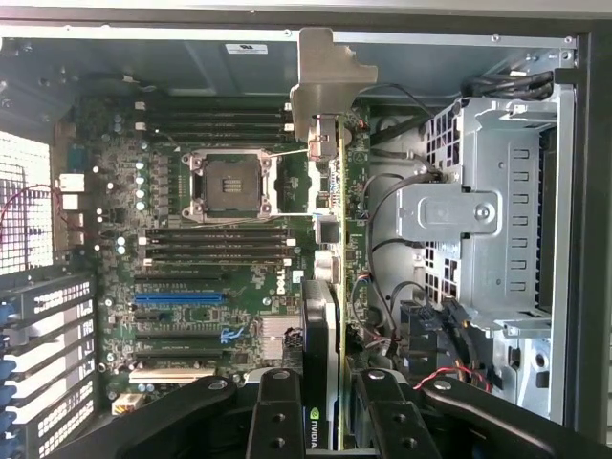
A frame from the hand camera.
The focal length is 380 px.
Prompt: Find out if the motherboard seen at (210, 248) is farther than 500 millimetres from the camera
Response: no

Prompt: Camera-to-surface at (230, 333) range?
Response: 387 millimetres

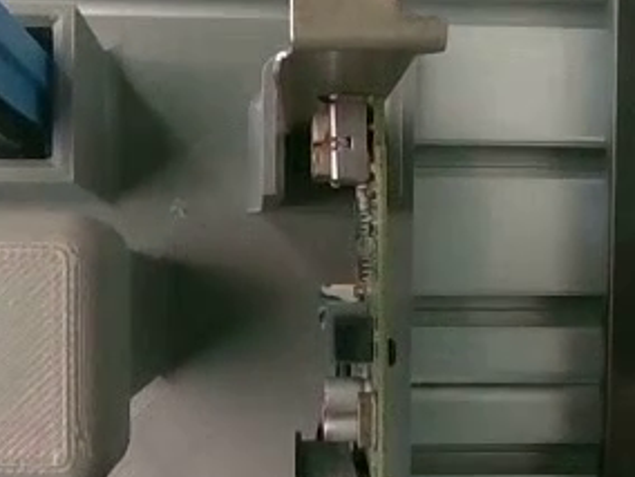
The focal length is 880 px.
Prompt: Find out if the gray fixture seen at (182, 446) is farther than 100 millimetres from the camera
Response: yes

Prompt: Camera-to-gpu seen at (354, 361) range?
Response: 155 millimetres

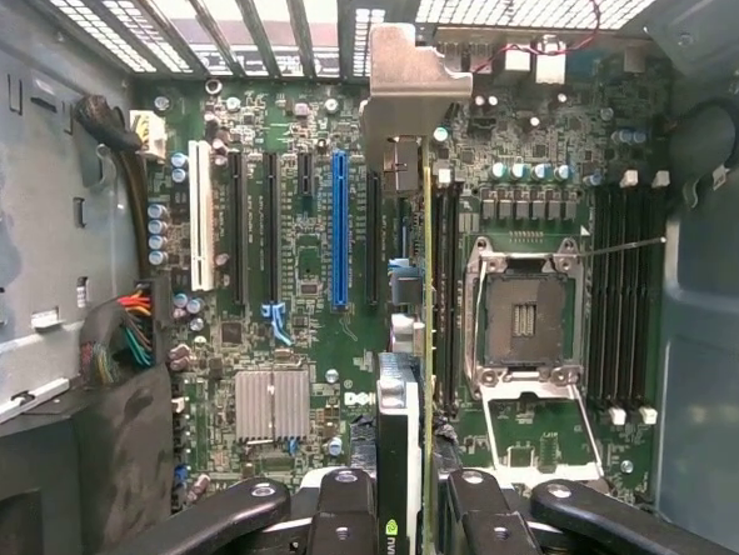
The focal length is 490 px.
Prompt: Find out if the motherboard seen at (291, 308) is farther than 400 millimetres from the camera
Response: no

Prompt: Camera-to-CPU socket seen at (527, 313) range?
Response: 309 millimetres

